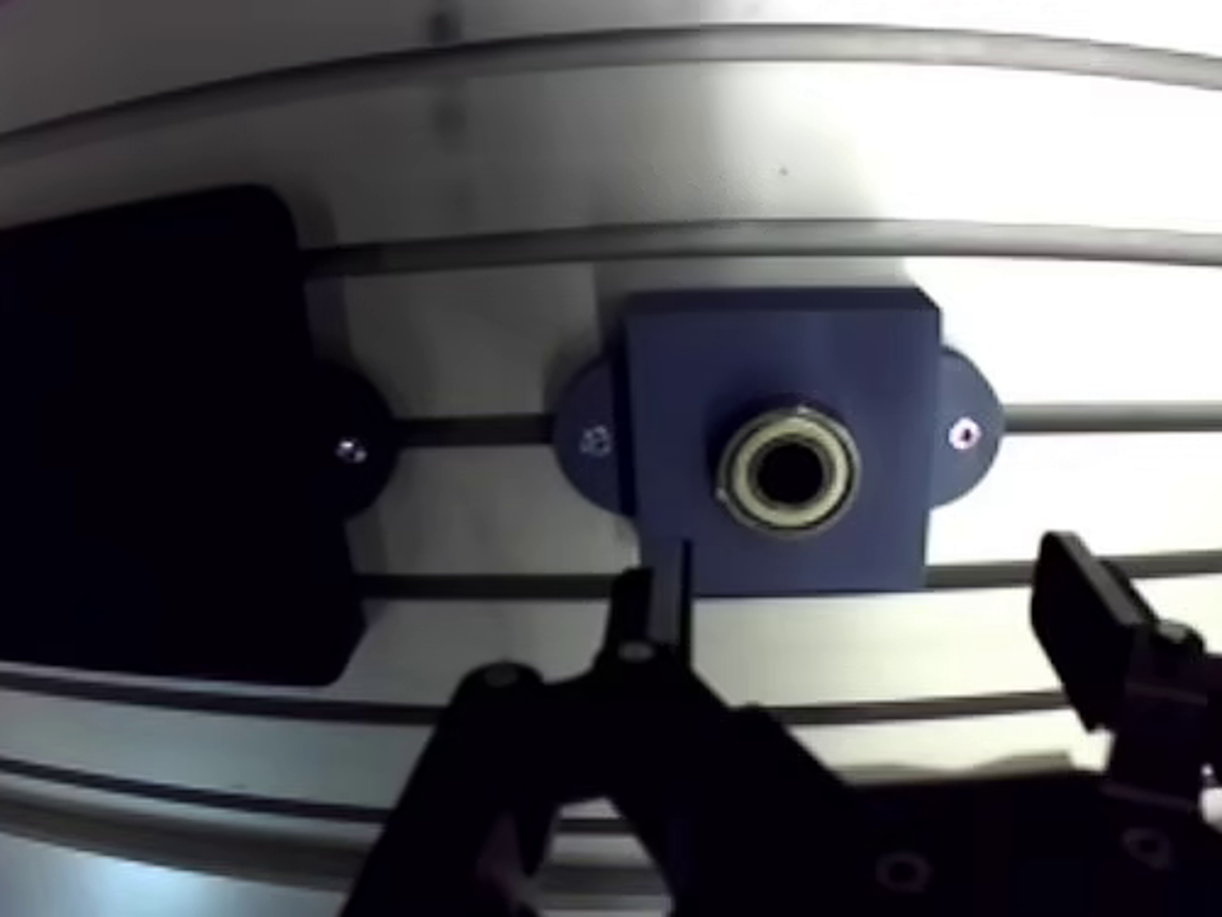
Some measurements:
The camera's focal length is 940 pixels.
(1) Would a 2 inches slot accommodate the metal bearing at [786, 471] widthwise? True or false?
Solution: true
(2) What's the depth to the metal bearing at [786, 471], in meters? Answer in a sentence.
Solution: The camera sees the metal bearing at [786, 471] at a depth of 0.227 meters.
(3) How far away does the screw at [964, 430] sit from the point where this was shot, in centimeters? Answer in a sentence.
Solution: The depth of the screw at [964, 430] is 24.3 centimeters.
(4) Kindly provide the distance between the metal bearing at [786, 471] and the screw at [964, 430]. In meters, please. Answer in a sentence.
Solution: distance from the metal bearing at [786, 471] to the screw at [964, 430] is roughly 0.053 meters
